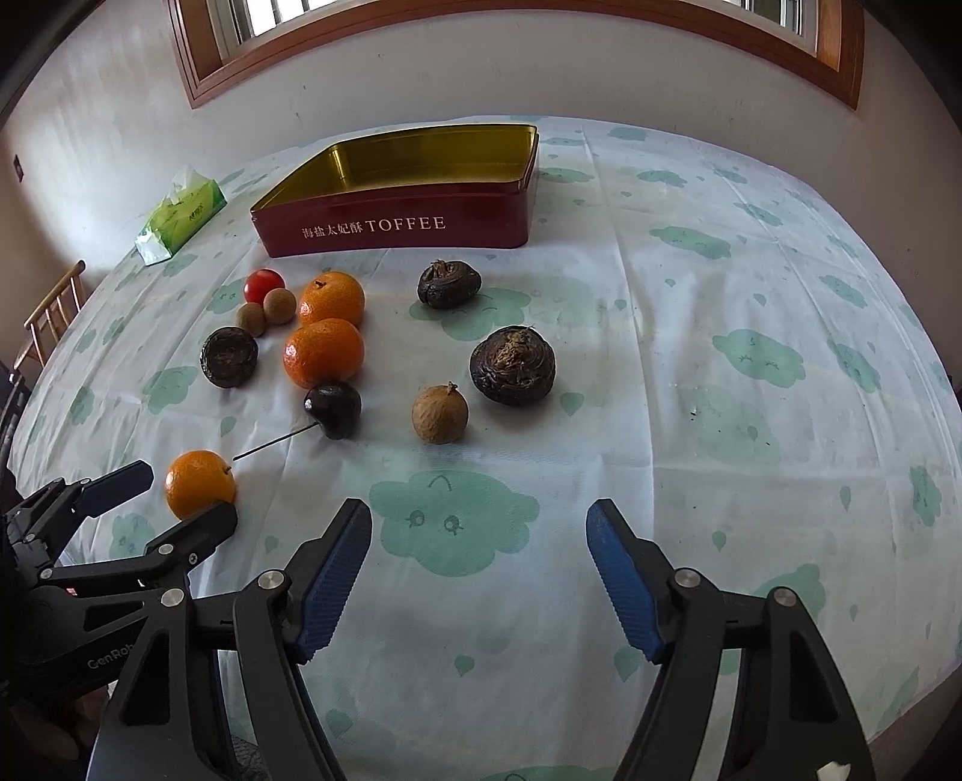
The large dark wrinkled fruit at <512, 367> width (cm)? ~3.8 centimetres
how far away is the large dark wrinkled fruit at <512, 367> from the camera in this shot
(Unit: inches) ~6.2 inches
